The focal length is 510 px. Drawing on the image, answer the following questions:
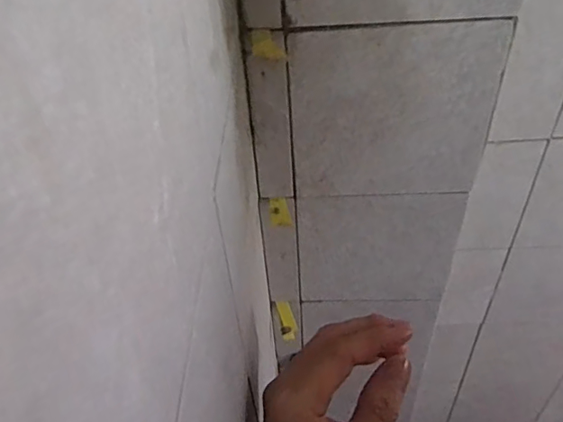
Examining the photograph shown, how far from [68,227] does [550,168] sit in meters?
0.526

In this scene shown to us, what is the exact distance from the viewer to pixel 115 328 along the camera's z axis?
99 millimetres

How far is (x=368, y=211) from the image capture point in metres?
0.451

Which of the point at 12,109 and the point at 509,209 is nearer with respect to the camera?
the point at 12,109

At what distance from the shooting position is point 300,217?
45.7 centimetres

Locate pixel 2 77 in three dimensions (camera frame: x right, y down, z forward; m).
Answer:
(-0.035, -0.017, 0.064)

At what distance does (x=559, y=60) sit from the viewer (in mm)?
431

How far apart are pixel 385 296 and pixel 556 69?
26.5cm

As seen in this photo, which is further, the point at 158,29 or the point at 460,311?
the point at 460,311

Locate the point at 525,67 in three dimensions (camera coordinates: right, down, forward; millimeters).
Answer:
(208, -122, 436)

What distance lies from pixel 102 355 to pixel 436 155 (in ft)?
1.177

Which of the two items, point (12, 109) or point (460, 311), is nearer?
point (12, 109)

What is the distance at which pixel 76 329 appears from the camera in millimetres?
83

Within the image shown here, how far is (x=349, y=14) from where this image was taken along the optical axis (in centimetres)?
33.3

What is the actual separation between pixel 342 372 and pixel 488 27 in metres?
0.240

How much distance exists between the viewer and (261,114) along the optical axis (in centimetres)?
38.6

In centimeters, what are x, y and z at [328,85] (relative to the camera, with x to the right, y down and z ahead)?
(3.4, -9.1, 37.0)

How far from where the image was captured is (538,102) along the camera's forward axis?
0.459 m

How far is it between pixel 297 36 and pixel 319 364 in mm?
213

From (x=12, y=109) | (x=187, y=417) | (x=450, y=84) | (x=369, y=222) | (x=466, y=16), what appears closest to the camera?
(x=12, y=109)

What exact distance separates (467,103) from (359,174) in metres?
0.099

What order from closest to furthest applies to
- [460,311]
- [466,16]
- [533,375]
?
[466,16]
[460,311]
[533,375]

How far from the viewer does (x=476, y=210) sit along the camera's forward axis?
53.8 centimetres
